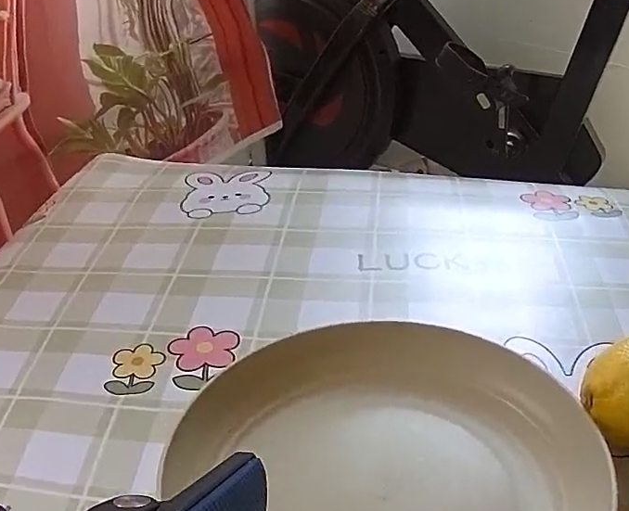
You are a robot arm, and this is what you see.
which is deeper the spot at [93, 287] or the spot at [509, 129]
The spot at [509, 129].
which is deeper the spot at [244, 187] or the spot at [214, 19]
The spot at [214, 19].
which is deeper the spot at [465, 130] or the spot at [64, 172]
The spot at [465, 130].
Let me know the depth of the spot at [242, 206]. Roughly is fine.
21 inches.
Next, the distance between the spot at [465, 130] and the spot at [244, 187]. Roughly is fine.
30 inches.
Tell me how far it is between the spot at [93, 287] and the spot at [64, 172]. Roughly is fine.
24 inches.
